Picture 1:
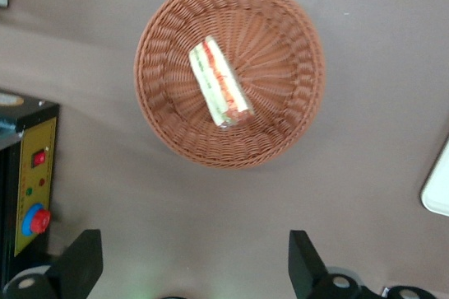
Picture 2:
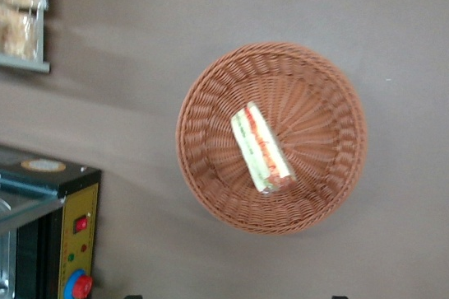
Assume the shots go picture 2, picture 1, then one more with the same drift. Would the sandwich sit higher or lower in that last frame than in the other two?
Higher.
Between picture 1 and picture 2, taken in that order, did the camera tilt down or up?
Up.
